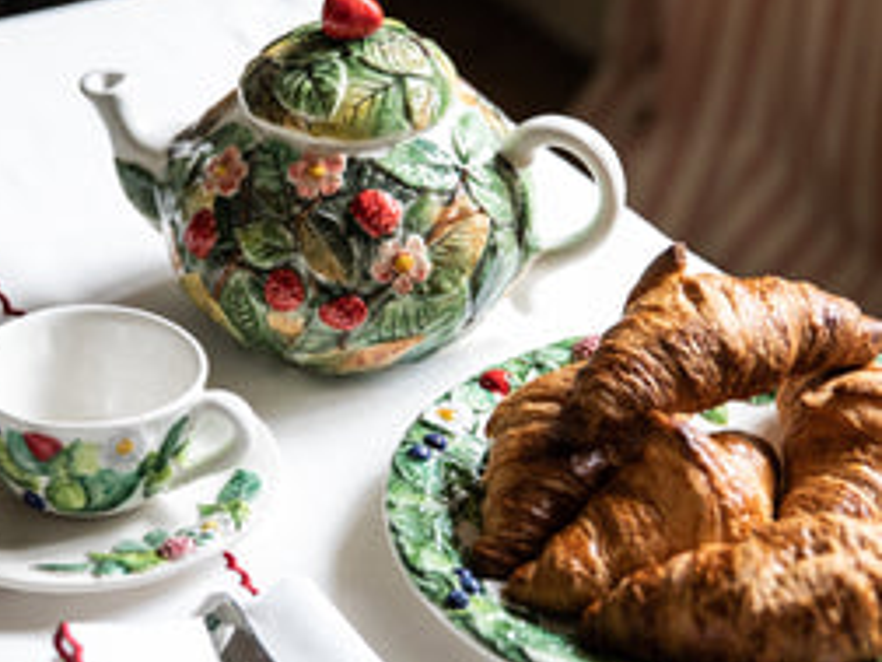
Measured from the camera, the saucer @ 61,544 is 44.8 inches away.
Measured from the camera, the teapot lid @ 351,75 is 47.6 inches away.
Measured from the camera, the teacup @ 99,408 is 47.1 inches away.
Measured from the camera, the croissant @ 652,513 is 43.4 inches away.
Measured from the camera, the surface at 183,201 is 48.9 inches away.
